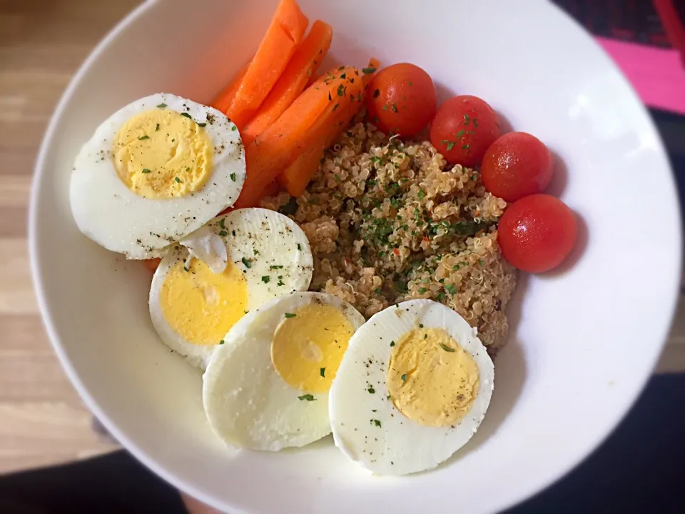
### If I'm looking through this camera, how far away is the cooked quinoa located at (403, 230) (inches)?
8.8 in.

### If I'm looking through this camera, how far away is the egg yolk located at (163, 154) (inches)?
8.2 in.

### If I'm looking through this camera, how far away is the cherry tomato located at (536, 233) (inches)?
8.3 in.

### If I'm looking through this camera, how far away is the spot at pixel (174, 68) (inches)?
8.9 in.

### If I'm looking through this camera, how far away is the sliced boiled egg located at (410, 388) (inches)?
7.9 in.

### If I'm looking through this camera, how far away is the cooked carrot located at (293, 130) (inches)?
8.7 in.

